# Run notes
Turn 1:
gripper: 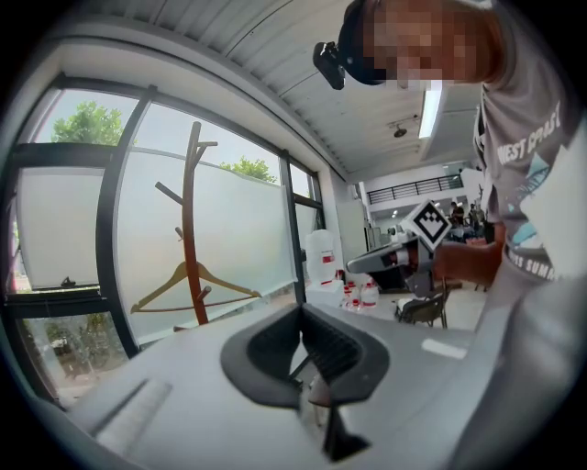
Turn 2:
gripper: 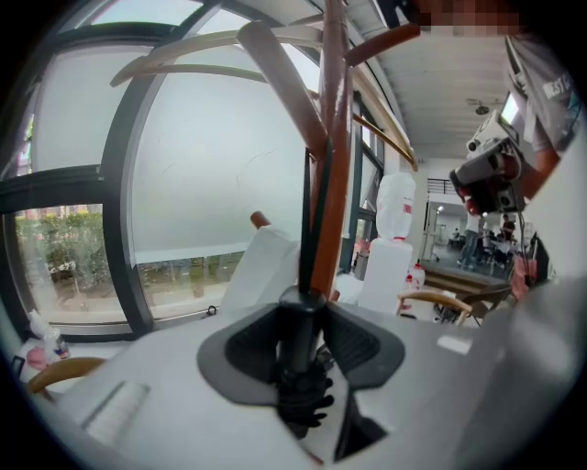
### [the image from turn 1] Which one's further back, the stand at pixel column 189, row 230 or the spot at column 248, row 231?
The spot at column 248, row 231.

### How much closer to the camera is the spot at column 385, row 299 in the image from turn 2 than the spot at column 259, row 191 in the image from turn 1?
0.6 meters.

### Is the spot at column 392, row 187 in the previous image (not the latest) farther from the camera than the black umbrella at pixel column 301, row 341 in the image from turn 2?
Yes.

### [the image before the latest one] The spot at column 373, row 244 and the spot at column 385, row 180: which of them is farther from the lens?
The spot at column 385, row 180.

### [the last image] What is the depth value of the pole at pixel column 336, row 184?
0.1 meters.

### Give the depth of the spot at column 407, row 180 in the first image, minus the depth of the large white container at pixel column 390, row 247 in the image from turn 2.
5.1 meters.

